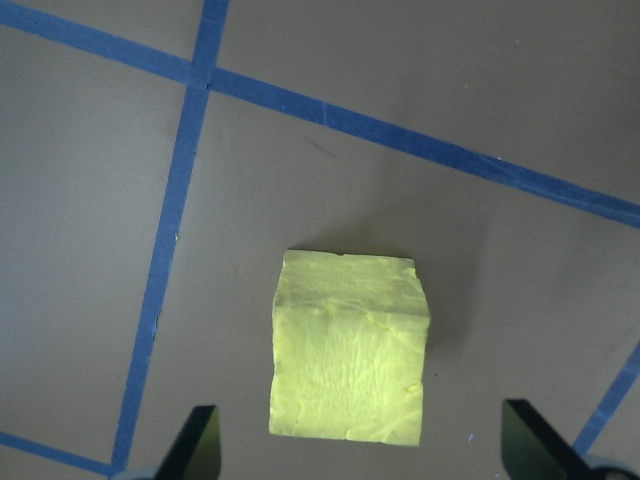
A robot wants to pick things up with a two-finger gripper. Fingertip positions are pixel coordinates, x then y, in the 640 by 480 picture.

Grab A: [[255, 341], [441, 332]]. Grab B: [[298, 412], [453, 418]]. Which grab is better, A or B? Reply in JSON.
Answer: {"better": "A", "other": "slips"}

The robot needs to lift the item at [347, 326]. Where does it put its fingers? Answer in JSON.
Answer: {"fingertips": [[257, 331], [439, 343]]}

